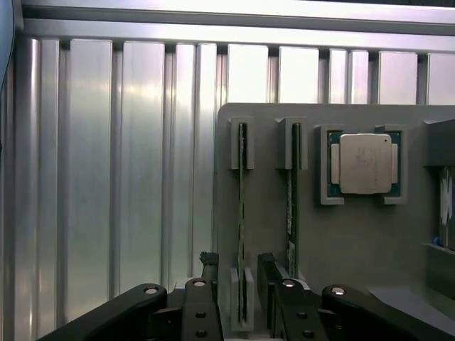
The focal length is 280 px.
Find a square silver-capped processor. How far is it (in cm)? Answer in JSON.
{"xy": [365, 153], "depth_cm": 19.8}
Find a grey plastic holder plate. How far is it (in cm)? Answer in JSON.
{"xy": [362, 243], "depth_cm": 21.3}
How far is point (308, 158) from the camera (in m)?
0.21
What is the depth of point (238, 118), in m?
0.19
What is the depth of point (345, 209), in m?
0.21
